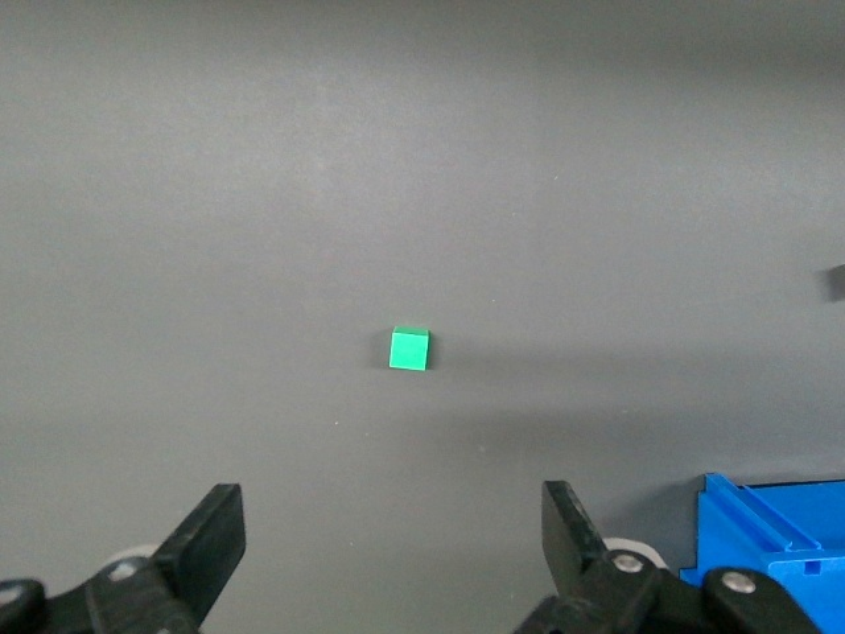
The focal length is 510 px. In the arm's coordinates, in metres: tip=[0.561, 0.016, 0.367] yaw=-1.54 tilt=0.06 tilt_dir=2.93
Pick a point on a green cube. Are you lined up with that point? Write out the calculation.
Green cube: at (409, 344)
Going straight down, the gripper lands at: (421, 337)
Gap right in the image ≈ -0.011 m
Gap up in the image ≈ -0.007 m
Image right, in the arm's axes = (cos(yaw), sin(yaw)) = (cos(-1.54), sin(-1.54)) = (0.031, -1.000)
Image up, in the arm's axes = (-sin(yaw), cos(yaw)) = (1.000, 0.031)
Move = gap right × image right + gap up × image up = -0.011 × (0.031, -1.000) + (-0.007) × (1.000, 0.031) = (-0.007, 0.011) m
New position = tip + move = (0.561, 0.016) + (-0.007, 0.011) = (0.554, 0.027) m
Length of the move = √((-0.007)² + 0.011²) = 0.013 m
Lined up (within 0.02 m)? 0.013 < 0.02, so yes
